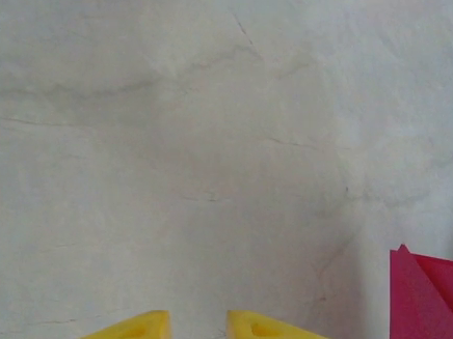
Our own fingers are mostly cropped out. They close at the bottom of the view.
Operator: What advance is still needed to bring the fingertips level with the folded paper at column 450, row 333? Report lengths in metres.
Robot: About 0.113 metres
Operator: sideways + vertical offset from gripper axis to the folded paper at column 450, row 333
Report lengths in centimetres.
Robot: Right 15.7 centimetres, down 12.3 centimetres
